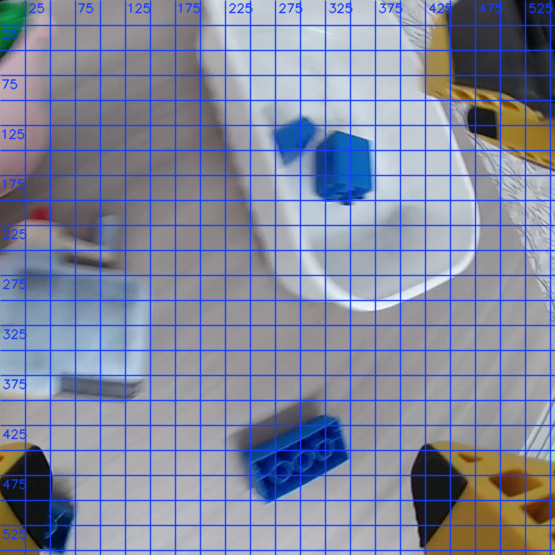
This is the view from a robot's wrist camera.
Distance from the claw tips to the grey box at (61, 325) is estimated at eleven centimetres.
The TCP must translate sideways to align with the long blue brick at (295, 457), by four centimetres right.
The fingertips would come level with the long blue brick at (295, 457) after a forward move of ten centimetres.
